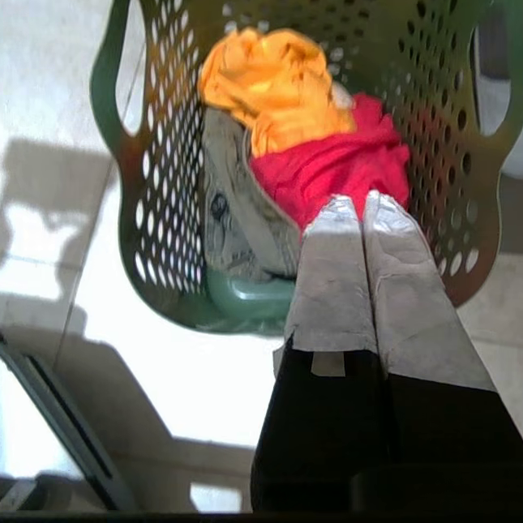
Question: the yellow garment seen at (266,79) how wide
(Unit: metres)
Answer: Around 0.129 metres across.

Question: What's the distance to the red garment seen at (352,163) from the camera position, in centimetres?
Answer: Close to 54.2 centimetres.

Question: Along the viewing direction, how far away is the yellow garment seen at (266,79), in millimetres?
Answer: The depth is 604 millimetres.

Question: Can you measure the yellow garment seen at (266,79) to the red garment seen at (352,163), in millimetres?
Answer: Estimated: 154 millimetres.

